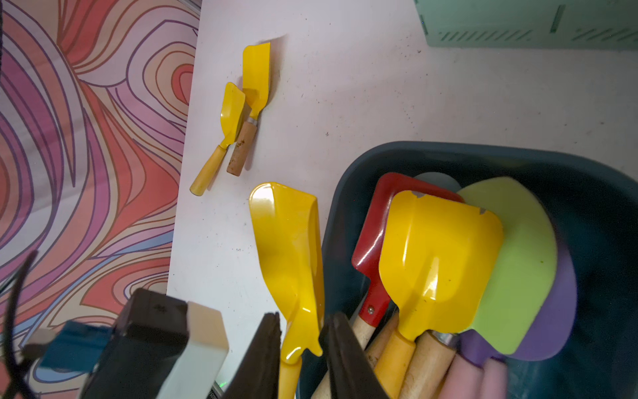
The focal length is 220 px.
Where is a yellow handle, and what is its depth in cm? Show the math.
Pixel: (202, 180)
Edges: (194, 194), (223, 148)
Apparent size = sqrt((223 - 194)**2 + (194 - 148)**2) = 54 px
True size ~ 10.0 cm
Depth = focal length * true size / apparent size = 220 * 10.0 / 54 = 40.7 cm
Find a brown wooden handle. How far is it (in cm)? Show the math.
Pixel: (249, 129)
Edges: (233, 174), (251, 123)
Apparent size = sqrt((251 - 233)**2 + (174 - 123)**2) = 54 px
True size ~ 8.1 cm
Depth = focal length * true size / apparent size = 220 * 8.1 / 54 = 33.0 cm
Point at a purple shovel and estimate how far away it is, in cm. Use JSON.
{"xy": [470, 383], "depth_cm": 14.9}
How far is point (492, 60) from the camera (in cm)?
18.0
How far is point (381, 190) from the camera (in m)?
0.183
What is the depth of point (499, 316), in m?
0.136
